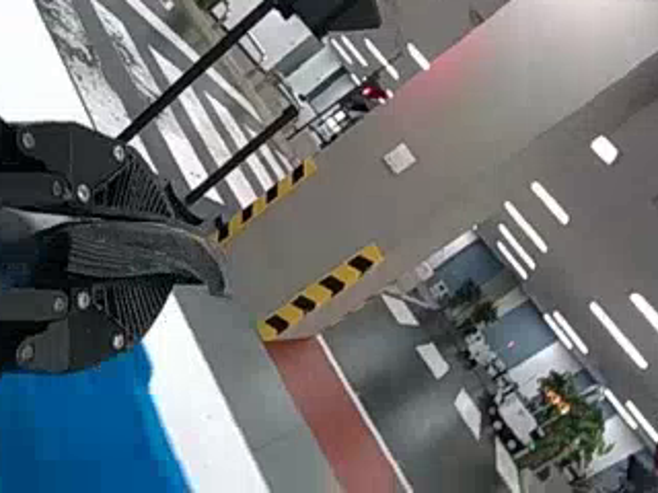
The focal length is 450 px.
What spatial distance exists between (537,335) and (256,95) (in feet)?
27.962

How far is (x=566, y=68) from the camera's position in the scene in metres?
2.117

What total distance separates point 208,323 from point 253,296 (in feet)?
1.416

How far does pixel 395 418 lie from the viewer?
3.687m

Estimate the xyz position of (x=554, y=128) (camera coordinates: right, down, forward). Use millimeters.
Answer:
(1052, -556, 2119)

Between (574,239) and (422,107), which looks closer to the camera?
(422,107)

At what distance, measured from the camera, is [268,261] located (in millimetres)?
2487

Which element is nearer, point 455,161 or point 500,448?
point 455,161

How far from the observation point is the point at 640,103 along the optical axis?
99.86 inches

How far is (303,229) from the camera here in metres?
2.449

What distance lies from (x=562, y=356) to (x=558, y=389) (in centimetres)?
178.8

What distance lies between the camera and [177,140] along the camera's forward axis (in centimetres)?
336.5

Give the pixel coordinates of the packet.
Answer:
(128,253)

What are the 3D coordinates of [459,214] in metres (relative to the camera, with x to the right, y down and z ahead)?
(0.708, -0.175, 2.464)

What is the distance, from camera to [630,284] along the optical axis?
552.4 cm

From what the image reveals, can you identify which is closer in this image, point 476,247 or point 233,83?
point 233,83

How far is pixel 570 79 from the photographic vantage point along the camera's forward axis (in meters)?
2.101

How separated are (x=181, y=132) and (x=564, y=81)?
2738 millimetres
